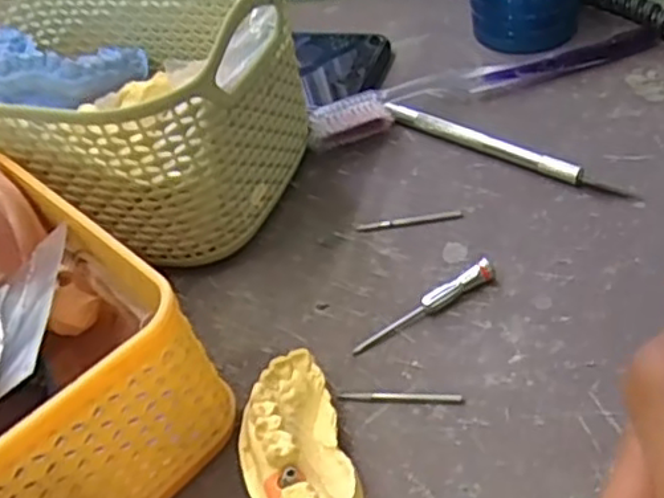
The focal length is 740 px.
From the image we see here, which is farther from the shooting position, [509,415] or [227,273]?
[227,273]

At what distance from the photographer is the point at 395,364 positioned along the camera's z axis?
0.262 meters

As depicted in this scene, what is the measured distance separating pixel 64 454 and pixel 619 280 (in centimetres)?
18.6

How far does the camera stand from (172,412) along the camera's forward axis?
233 millimetres

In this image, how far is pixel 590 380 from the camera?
239 millimetres

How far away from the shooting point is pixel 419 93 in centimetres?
36.3

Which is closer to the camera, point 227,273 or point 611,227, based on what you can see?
point 611,227

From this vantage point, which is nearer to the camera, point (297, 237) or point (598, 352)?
point (598, 352)

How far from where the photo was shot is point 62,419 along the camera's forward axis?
8.18 inches

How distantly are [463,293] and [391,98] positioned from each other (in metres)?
0.124

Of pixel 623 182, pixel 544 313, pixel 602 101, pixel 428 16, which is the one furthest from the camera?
pixel 428 16

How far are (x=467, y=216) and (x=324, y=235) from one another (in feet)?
0.198

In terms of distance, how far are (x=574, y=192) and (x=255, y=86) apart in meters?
0.135

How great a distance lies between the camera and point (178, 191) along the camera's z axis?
0.924 ft

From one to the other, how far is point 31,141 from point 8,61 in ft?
0.265

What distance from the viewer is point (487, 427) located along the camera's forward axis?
23.7 cm

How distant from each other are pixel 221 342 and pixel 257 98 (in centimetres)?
9.3

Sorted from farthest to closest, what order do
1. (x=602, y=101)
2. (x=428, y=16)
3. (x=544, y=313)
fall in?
1. (x=428, y=16)
2. (x=602, y=101)
3. (x=544, y=313)

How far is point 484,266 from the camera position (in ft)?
0.896

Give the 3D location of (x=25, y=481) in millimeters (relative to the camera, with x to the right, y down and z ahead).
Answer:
(-75, 58, 208)

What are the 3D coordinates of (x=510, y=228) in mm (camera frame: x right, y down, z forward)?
(73, -8, 296)

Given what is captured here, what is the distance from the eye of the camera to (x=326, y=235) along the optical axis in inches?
12.46

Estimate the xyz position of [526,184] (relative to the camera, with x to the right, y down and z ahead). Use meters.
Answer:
(0.084, -0.028, 0.313)
